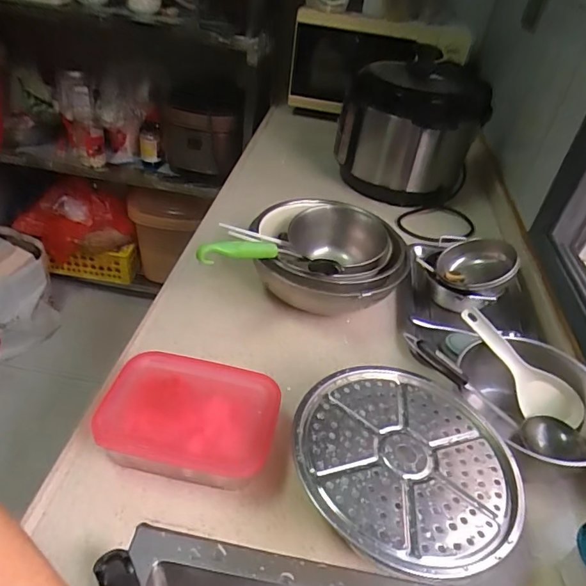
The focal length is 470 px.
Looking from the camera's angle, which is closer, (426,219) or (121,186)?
(426,219)

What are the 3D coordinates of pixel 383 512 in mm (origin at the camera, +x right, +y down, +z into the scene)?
(73, 178, 383)

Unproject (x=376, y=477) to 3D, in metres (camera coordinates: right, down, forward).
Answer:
(0.072, 0.160, 0.409)

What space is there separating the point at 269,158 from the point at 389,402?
2.516 ft

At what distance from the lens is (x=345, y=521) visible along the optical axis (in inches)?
14.69

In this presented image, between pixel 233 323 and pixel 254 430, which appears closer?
pixel 254 430

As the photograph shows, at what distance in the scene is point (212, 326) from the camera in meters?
0.67

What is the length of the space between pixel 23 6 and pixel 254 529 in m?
1.25

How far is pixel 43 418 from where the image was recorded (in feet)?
5.01

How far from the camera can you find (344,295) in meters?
0.62

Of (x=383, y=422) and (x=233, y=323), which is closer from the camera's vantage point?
(x=383, y=422)

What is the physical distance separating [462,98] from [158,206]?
0.93m

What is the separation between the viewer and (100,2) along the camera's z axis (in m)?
1.05

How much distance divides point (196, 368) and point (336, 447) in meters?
0.19

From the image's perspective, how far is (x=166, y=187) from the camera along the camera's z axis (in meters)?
1.42

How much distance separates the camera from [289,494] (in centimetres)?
48.6

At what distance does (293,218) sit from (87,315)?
1206 mm

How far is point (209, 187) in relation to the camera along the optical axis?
4.632 feet

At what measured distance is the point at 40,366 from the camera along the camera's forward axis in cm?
151.3

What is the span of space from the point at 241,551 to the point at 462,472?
21.8cm

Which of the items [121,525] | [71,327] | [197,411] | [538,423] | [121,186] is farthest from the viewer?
[71,327]

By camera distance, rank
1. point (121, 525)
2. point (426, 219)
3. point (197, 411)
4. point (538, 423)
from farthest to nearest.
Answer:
1. point (426, 219)
2. point (538, 423)
3. point (197, 411)
4. point (121, 525)

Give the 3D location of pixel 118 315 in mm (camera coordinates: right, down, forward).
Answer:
(-628, 79, 1693)
